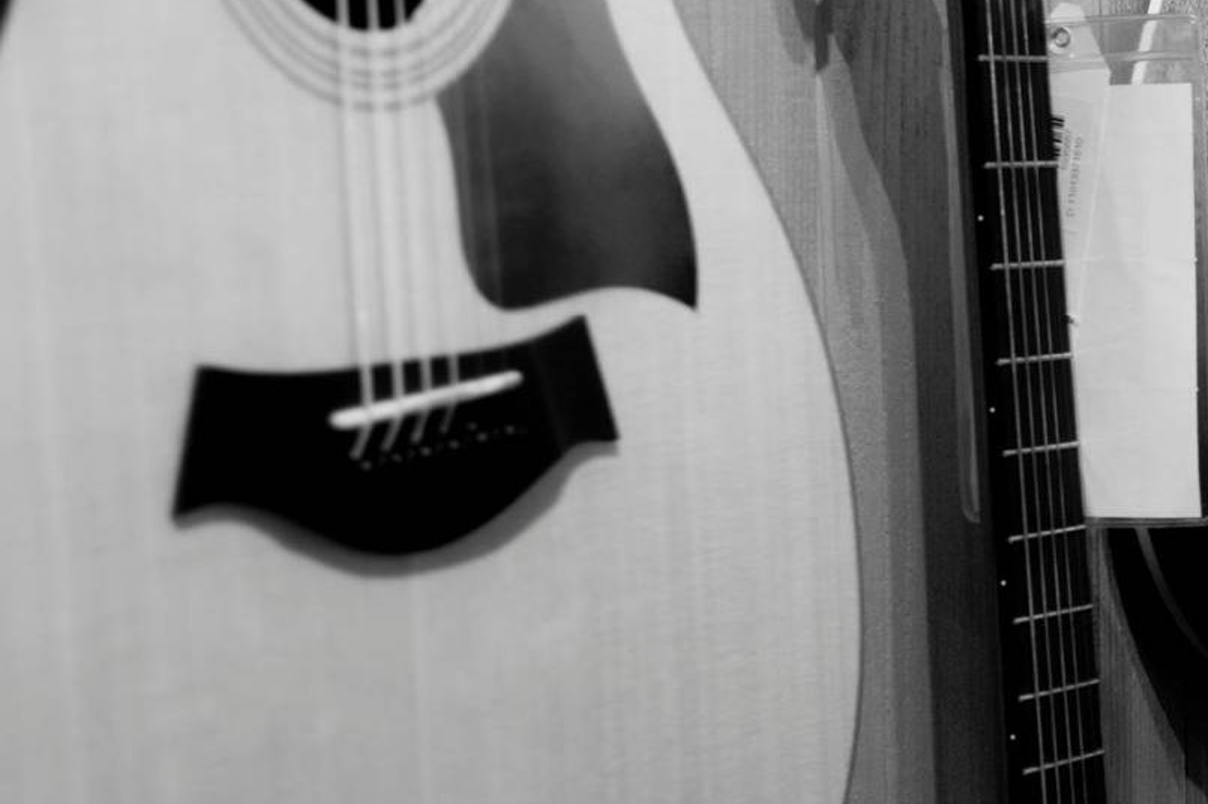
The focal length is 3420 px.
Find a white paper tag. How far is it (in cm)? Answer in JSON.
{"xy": [1129, 284], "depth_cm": 133.4}
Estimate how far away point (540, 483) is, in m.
1.079
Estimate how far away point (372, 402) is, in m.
1.045
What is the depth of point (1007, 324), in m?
1.271
